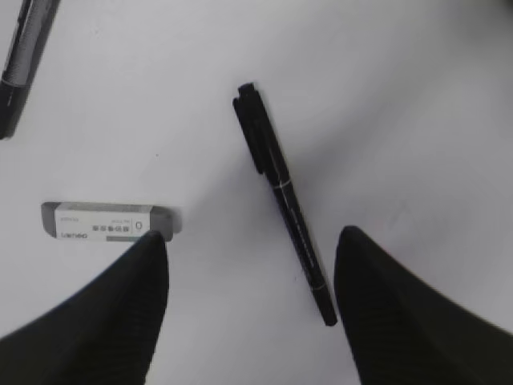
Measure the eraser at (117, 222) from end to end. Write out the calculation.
Real size: about 6.2 cm
Edges: (43, 219), (172, 225)
Size in the image = sqrt((172 - 43)^2 + (225 - 219)^2) = 129 px
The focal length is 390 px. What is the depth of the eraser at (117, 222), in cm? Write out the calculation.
Depth = focal length * real size / size in the image = 390 * 6.2 / 129 = 18.7 cm
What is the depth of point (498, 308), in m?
0.225
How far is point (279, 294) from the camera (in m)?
0.219
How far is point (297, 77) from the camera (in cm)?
18.0
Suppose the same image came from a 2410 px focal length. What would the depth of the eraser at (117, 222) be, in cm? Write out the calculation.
Depth = focal length * real size / size in the image = 2410 * 6.2 / 129 = 115.8 cm
